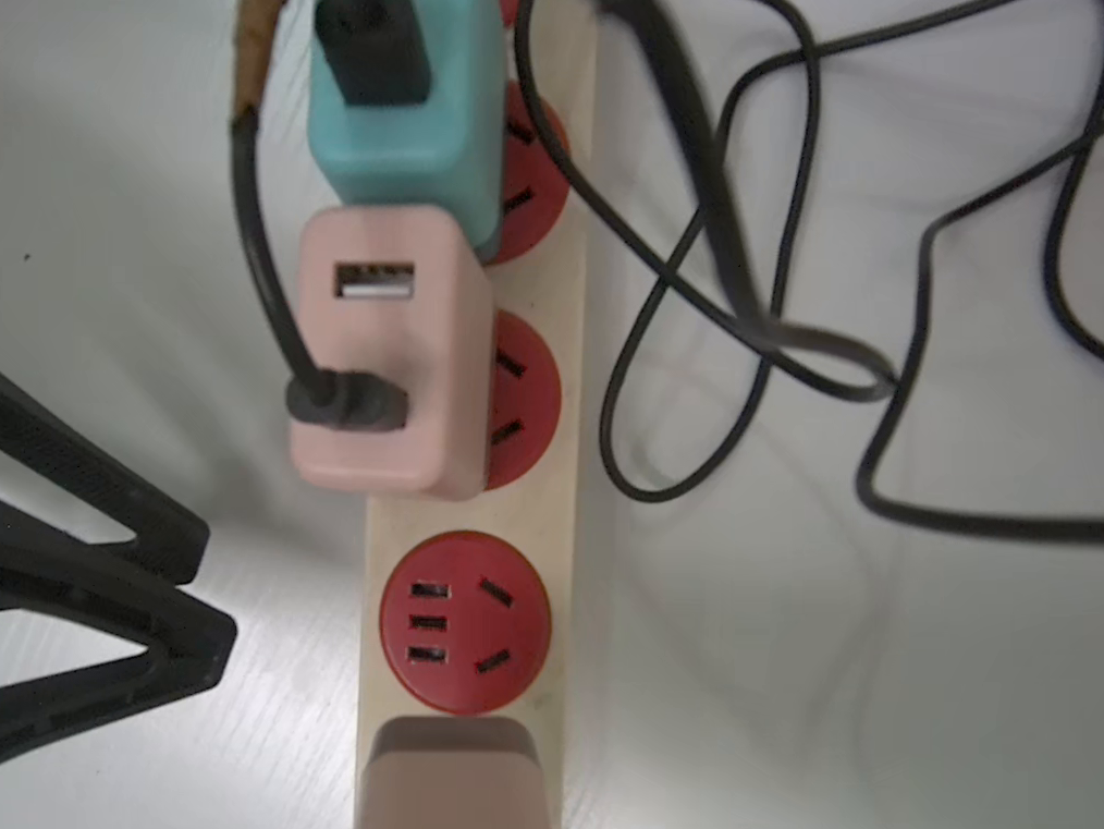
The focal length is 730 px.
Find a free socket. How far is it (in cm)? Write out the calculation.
Location: (463, 624)
Edges: (382, 650), (548, 595)
Size in the image = √((548 - 382)² + (650 - 595)²) = 175 px
Actual size ≈ 3.7 cm
Distance = focal length × actual size / size in the image = 730 × 3.7 / 175 = 15.4 cm
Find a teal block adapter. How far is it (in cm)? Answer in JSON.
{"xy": [400, 74], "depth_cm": 10.5}
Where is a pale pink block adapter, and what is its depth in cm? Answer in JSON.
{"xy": [389, 357], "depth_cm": 11.1}
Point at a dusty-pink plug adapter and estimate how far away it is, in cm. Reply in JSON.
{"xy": [452, 823], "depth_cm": 9.0}
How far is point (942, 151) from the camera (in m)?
0.172
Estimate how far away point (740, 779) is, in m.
0.180
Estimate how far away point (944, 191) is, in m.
0.172
